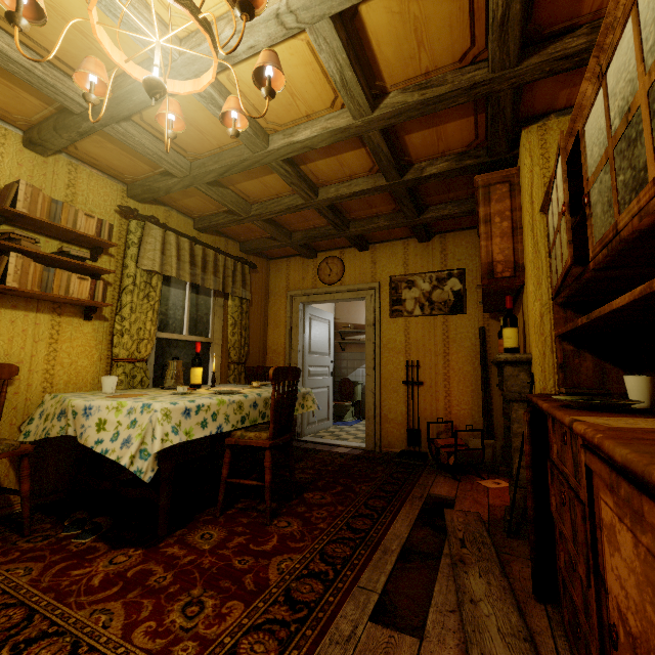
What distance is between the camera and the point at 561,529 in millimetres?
1319

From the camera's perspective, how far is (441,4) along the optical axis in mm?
1644

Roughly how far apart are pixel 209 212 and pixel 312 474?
320cm

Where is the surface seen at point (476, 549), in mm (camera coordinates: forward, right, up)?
(1961, 892, -1327)

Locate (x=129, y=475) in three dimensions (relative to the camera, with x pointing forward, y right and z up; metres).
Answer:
(3.24, -1.96, -1.46)

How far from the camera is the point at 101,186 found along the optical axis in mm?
3109

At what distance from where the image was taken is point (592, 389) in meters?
1.73

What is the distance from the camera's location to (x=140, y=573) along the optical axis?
5.70ft

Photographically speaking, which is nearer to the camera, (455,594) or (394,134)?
(455,594)

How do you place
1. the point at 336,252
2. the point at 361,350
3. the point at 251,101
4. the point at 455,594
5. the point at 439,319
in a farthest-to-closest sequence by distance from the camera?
the point at 361,350 > the point at 336,252 > the point at 439,319 > the point at 251,101 > the point at 455,594

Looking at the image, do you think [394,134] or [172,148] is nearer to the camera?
[394,134]

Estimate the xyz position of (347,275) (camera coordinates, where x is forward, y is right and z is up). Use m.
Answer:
(4.88, 0.30, 0.77)

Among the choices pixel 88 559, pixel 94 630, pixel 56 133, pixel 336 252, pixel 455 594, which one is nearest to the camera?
pixel 94 630

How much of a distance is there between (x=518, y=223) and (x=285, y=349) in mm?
3615

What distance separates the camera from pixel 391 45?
1.86 m

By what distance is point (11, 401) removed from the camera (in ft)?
8.07

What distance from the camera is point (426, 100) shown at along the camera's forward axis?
6.83 ft

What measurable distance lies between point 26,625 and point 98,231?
8.68 ft

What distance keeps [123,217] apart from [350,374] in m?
5.41

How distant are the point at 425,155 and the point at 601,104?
5.82 feet

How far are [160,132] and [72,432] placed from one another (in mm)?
2282

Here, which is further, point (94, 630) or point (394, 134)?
point (394, 134)

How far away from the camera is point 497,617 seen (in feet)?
4.66
